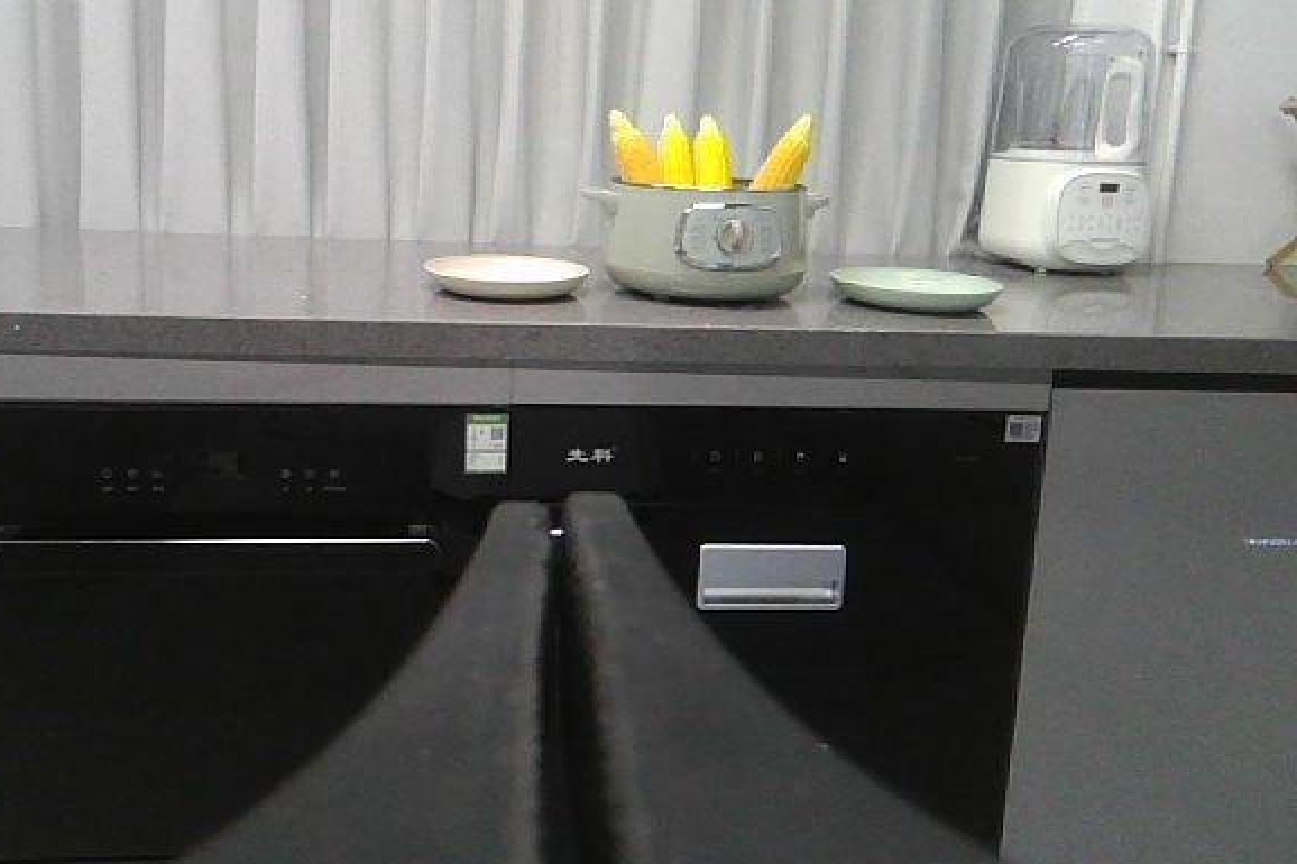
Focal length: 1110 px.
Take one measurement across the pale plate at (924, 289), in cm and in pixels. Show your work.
Actual size ≈ 18.0 cm
Edge pixels: (835, 283), (998, 295)
Size in the image = √((998 - 835)² + (295 - 283)²) = 163 px
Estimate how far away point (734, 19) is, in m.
1.73
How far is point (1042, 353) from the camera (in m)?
1.19
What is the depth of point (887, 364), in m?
1.17
